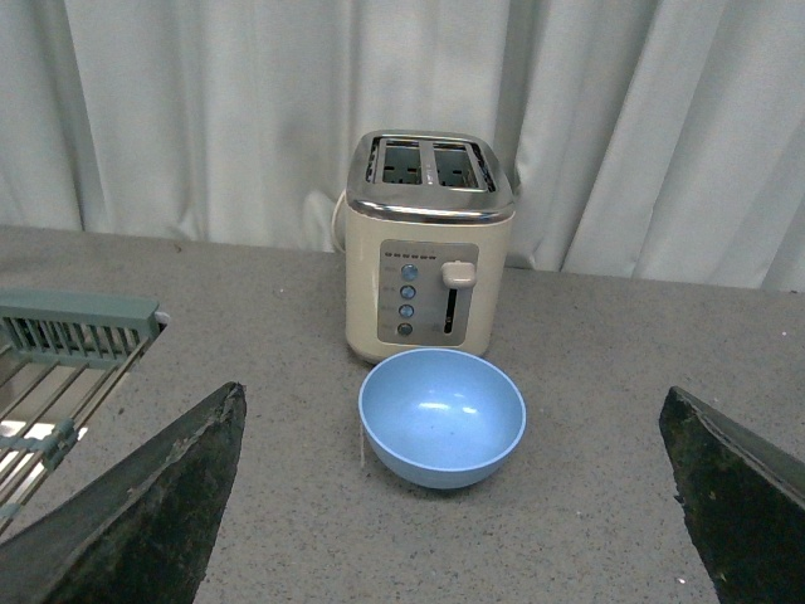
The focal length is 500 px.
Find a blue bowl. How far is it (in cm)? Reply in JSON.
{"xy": [440, 417], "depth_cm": 46.0}
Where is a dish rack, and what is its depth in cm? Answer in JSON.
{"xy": [62, 364], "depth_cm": 59.6}
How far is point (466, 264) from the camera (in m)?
0.427
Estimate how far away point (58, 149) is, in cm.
69.5
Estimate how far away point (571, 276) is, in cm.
72.2
